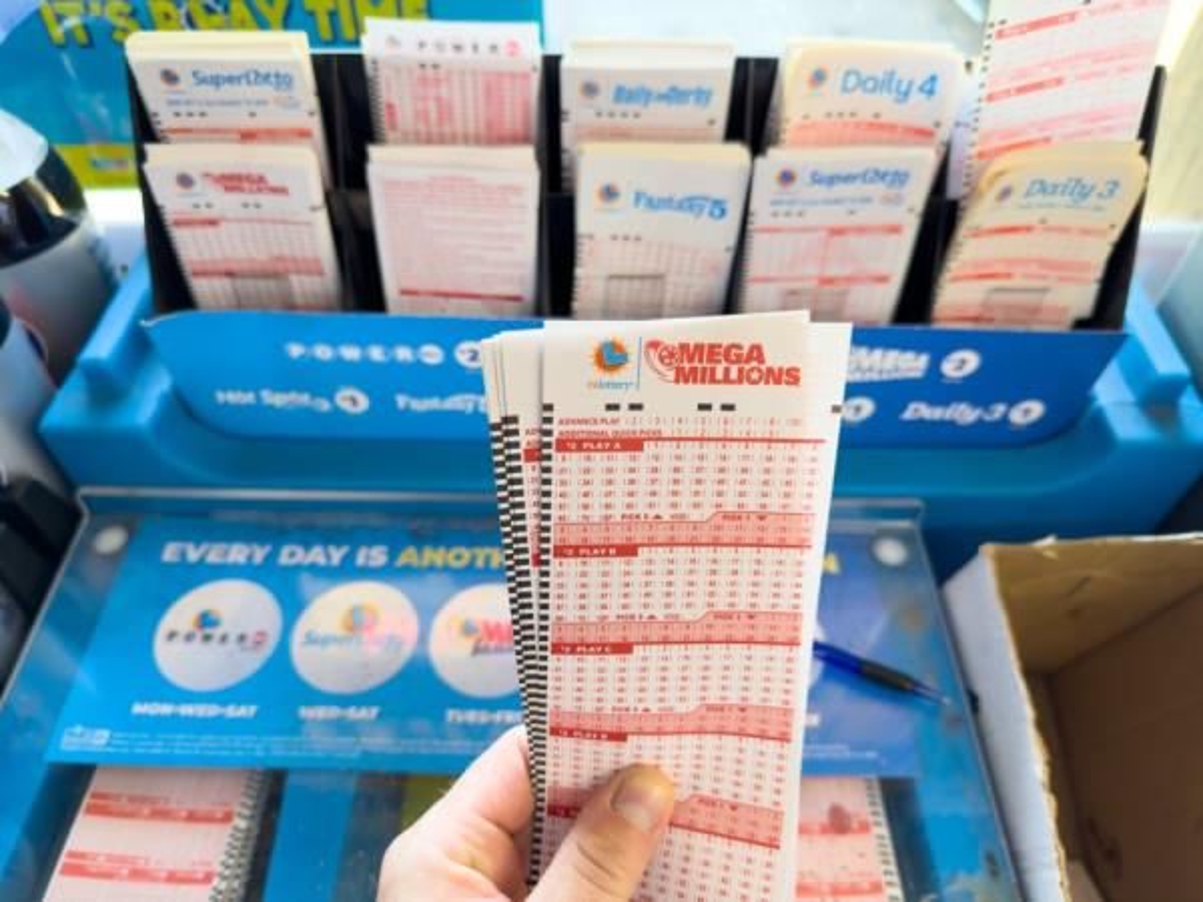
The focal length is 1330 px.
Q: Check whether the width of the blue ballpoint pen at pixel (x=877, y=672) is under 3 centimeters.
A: yes
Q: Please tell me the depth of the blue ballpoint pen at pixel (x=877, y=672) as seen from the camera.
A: 86.1 centimeters
